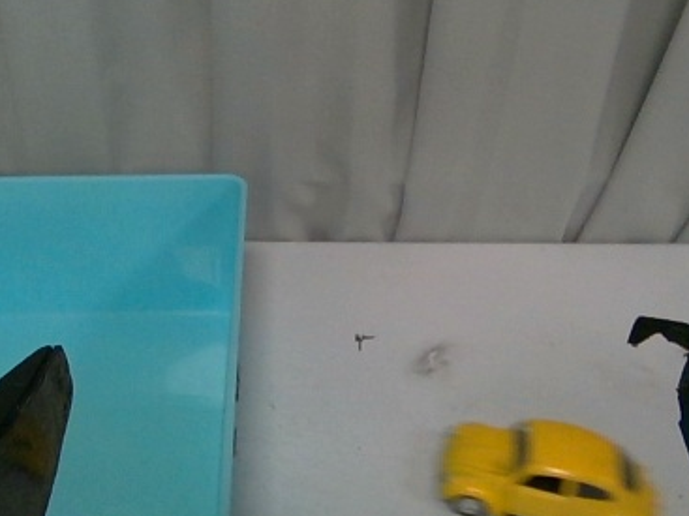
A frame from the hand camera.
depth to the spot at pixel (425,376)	0.472 m
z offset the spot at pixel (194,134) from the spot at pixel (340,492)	0.096 m
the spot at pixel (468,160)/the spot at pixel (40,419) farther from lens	the spot at pixel (468,160)
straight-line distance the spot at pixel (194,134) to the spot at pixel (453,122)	0.174 m
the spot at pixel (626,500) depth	0.365 m
